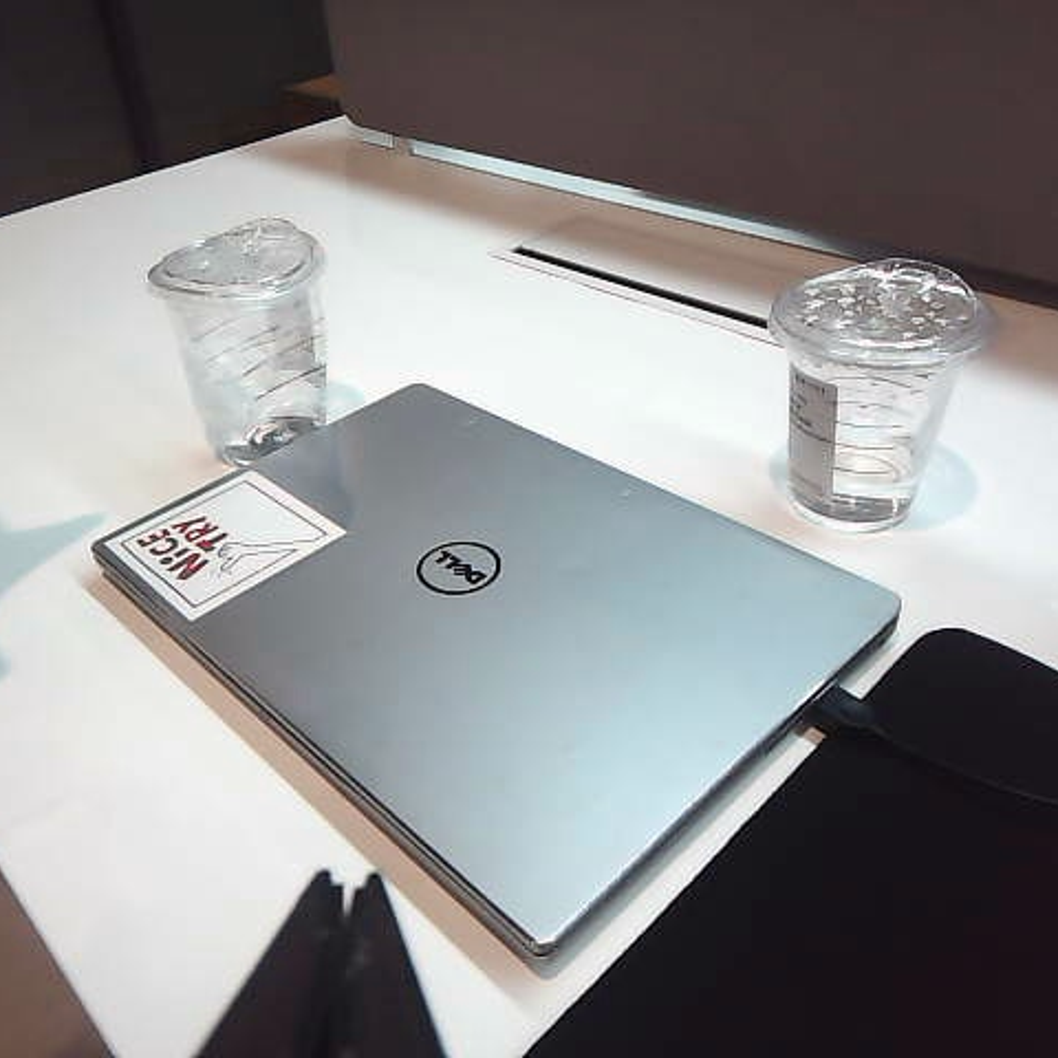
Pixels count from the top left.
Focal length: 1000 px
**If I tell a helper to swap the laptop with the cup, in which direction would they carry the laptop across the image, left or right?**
left

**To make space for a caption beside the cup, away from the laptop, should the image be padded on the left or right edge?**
left

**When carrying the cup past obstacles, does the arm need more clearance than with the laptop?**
no

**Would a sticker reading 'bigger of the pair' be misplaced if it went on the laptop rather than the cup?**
no

